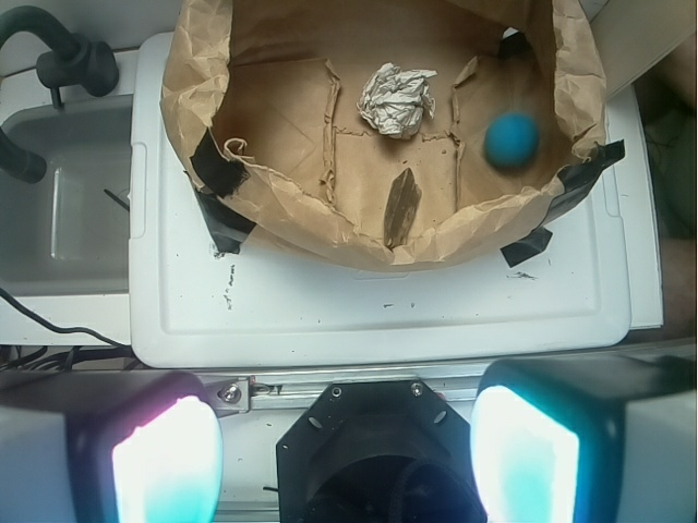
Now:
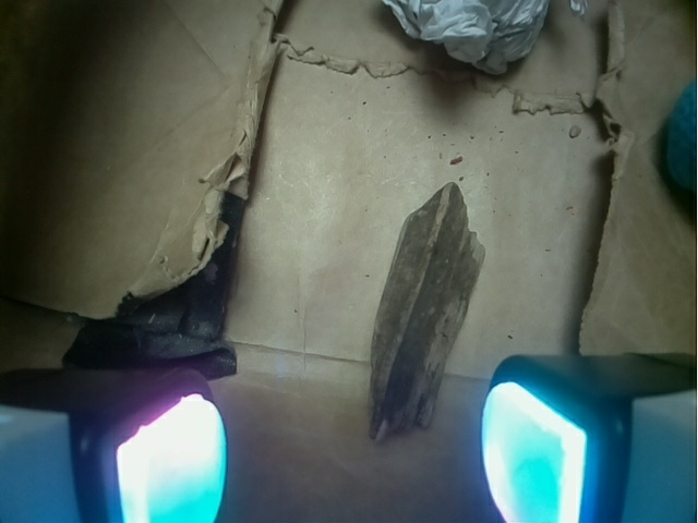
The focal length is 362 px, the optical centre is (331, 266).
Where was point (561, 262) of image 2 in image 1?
[447, 191]
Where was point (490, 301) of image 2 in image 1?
[425, 209]
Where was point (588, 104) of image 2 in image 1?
[448, 134]
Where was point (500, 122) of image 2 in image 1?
[418, 145]
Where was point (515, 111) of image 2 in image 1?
[423, 140]
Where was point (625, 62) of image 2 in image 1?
[460, 116]
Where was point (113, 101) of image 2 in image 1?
[270, 157]
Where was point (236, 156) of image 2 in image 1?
[330, 170]
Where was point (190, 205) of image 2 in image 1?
[311, 192]
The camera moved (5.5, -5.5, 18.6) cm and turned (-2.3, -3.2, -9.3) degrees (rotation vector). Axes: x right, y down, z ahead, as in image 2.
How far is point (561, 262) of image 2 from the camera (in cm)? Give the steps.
Same point in image 1: (447, 191)
Lens distortion: small
With the camera's turn undone = (447, 191) rotated by (2.3, 3.2, 9.3) degrees = (483, 196)
Shift in x = 483 - 561 = -78 px
Pixels from centre = 483 - 331 = 152 px
Depth = (focal length * move right - pixels from centre * move ahead) / shift = (362 * 5.5 - 152 * 18.6) / (-78) = (1991 - 2827.2) / (-78) = -836.2 / (-78) = 10.7 cm
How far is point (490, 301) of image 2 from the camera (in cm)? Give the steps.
Same point in image 1: (425, 209)
Lens distortion: small
With the camera's turn undone = (425, 209) rotated by (2.3, 3.2, 9.3) degrees = (457, 211)
Shift in y = 211 - 301 = -90 px
Pixels from centre = 211 - 266 = -55 px
Depth = (focal length * move down - pixels from centre * move ahead) / shift = (362 * (-5.5) - (-55) * 18.6) / (-90) = (-1991 - (-1023)) / (-90) = -968 / (-90) = 10.8 cm
